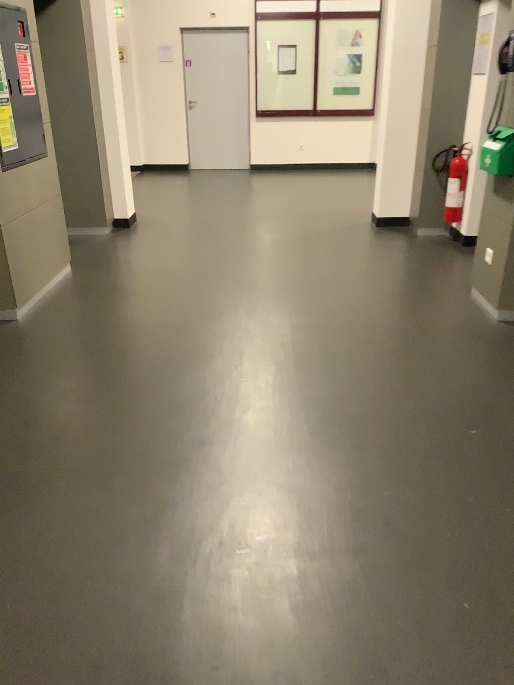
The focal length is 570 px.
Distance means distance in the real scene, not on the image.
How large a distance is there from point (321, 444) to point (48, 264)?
241 centimetres

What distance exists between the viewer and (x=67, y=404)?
2.63 metres

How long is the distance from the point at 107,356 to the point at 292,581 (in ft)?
5.81

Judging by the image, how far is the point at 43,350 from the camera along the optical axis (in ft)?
10.3

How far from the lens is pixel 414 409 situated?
8.43ft

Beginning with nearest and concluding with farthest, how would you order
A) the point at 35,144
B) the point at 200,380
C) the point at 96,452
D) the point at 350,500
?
1. the point at 350,500
2. the point at 96,452
3. the point at 200,380
4. the point at 35,144

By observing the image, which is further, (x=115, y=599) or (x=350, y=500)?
(x=350, y=500)

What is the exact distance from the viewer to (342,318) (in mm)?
3543

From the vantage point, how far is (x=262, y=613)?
63.0 inches

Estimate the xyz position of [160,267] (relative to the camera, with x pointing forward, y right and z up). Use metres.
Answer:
(4.48, -0.75, 0.53)

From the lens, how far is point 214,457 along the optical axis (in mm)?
2266

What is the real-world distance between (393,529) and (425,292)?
242 cm

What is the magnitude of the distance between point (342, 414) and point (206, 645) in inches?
49.0

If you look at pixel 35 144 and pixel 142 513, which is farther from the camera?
pixel 35 144

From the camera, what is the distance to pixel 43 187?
3668 mm

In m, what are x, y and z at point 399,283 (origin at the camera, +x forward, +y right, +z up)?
(4.15, 1.05, 0.38)

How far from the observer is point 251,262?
181 inches

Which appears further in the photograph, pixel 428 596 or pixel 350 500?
pixel 350 500

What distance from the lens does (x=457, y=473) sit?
216cm

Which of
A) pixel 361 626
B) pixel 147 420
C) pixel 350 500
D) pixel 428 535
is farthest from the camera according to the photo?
pixel 147 420

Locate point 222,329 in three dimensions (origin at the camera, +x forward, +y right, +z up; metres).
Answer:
(3.40, -0.20, 0.04)

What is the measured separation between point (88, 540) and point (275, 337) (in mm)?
1710

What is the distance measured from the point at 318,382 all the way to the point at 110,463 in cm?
109
